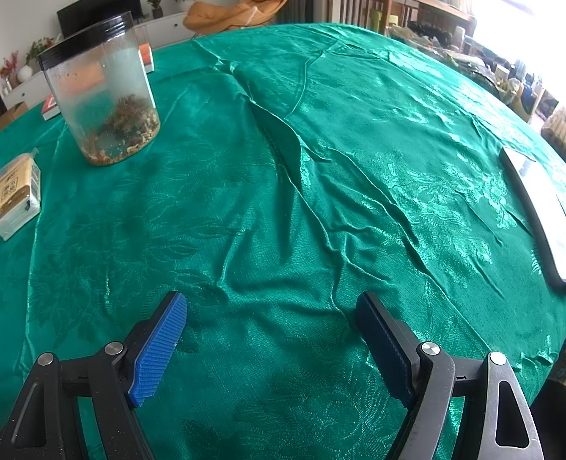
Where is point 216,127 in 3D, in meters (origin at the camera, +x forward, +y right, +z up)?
(0.200, -0.055, 0.086)

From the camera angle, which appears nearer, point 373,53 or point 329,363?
point 329,363

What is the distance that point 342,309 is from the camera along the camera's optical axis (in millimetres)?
115

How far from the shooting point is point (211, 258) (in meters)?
0.131

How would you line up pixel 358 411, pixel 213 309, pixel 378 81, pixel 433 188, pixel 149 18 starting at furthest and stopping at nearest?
1. pixel 149 18
2. pixel 378 81
3. pixel 433 188
4. pixel 213 309
5. pixel 358 411

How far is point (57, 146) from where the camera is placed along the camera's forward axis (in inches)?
8.05

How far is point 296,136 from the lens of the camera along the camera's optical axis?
6.90 inches

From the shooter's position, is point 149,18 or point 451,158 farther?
point 149,18

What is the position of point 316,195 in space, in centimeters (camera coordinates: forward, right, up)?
(15.5, 2.0, 2.1)

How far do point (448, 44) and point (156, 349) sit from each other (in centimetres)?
104.6

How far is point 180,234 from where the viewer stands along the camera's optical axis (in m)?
0.139

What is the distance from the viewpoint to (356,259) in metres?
0.130

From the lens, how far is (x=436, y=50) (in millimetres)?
572

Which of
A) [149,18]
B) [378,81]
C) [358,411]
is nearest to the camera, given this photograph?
[358,411]

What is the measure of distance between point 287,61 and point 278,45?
0.103 meters

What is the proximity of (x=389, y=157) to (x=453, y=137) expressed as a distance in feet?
0.324

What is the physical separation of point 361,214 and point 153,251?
120 millimetres

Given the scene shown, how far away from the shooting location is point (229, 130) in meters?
0.197

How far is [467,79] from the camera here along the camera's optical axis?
340 mm

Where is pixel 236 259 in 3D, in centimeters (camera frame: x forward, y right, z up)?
(13.0, -2.3, -1.5)

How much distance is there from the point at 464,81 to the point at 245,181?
45.4cm
